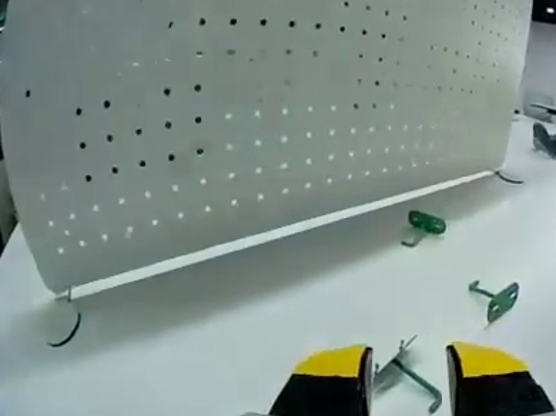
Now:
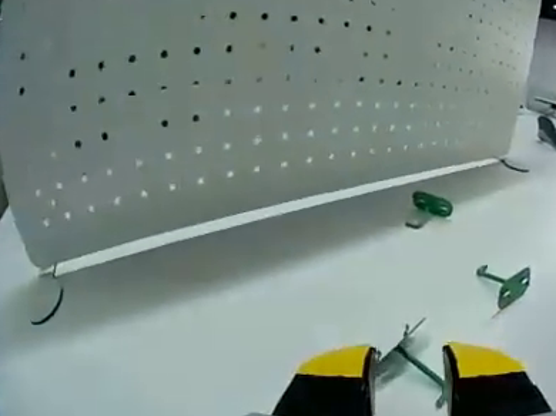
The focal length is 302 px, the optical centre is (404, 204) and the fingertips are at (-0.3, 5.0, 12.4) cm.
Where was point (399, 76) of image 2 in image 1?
[392, 99]
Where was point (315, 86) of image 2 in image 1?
[312, 116]
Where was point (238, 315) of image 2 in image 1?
[248, 335]
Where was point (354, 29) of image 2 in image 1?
[346, 58]
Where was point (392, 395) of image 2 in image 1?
[389, 403]
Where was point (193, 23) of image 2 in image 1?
[189, 59]
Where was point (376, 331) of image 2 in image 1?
[373, 340]
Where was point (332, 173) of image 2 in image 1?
[330, 196]
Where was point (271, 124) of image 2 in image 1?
[271, 155]
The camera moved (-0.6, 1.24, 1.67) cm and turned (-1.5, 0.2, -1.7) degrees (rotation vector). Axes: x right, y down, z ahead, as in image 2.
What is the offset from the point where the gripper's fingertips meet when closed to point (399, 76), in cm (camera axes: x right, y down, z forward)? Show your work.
Same point in image 1: (392, 99)
Lens distortion: too large to triangulate
Depth ≈ 30.1 cm
Right of the camera ≈ -0.4 cm
Down from the camera ≈ -13.7 cm
From the fingertips = (right, down, depth) − fingertips = (-0.4, -13.7, 30.1) − (-0.3, 5.0, 12.4) = (-0.1, -18.7, 17.7) cm
Would closing now pinch that exact spot? no
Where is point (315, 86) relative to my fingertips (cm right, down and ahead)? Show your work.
Same point in image 1: (312, 116)
Lens distortion: too large to triangulate
Depth ≈ 24.2 cm
Right of the camera ≈ -7.7 cm
Down from the camera ≈ -10.4 cm
From the fingertips = (right, down, depth) − fingertips = (-7.7, -10.4, 24.2) − (-0.3, 5.0, 12.4) = (-7.4, -15.4, 11.8) cm
Would closing now pinch that exact spot? no
